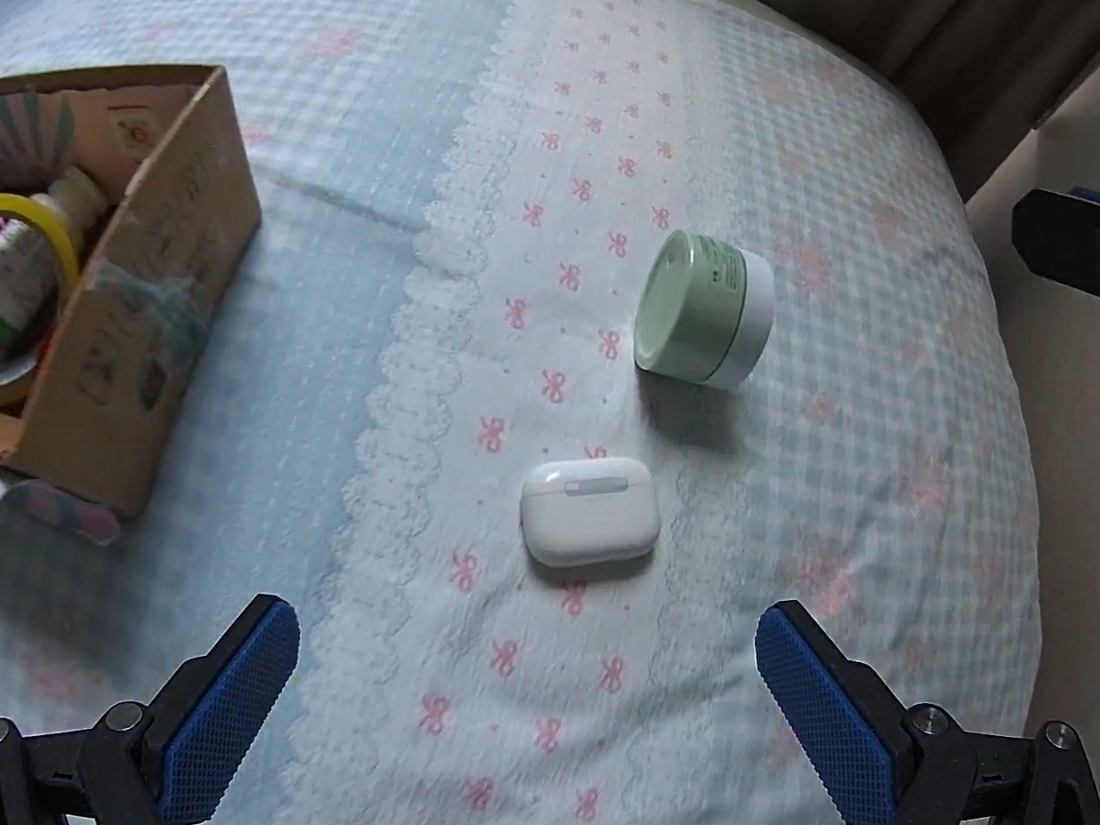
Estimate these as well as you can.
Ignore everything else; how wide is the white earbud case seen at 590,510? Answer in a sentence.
To fit around the white earbud case seen at 590,510, the fingers should spread 6cm.
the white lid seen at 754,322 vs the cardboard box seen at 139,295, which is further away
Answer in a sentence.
In terms of distance to the camera, between the white lid seen at 754,322 and the cardboard box seen at 139,295 the larger belongs to the white lid.
